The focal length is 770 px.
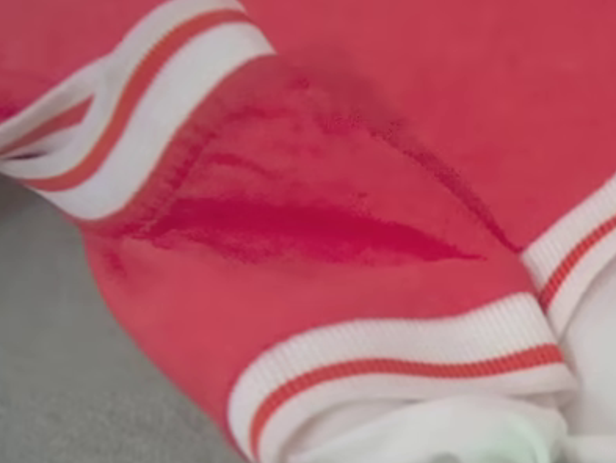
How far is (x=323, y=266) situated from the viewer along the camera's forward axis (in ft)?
0.50

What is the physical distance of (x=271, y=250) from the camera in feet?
0.53

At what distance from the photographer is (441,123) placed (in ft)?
0.53

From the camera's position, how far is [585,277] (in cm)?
12.5

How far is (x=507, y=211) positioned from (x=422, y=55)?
0.04m

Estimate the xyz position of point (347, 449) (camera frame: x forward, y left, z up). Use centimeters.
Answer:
(11.8, -0.5, -3.3)

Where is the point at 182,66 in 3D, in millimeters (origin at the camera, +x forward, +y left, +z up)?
(173, 23, 32)

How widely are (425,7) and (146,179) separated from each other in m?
0.07

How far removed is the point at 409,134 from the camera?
0.533 ft

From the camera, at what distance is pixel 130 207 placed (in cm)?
17.6

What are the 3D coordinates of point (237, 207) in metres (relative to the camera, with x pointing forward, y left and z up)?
(0.166, 0.013, 0.004)

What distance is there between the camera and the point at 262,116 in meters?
0.17

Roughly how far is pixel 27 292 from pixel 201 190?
8.5 cm

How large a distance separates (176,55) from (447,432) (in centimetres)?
10.2

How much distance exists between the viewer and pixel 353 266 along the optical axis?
5.81 inches

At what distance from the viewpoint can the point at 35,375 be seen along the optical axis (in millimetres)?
223
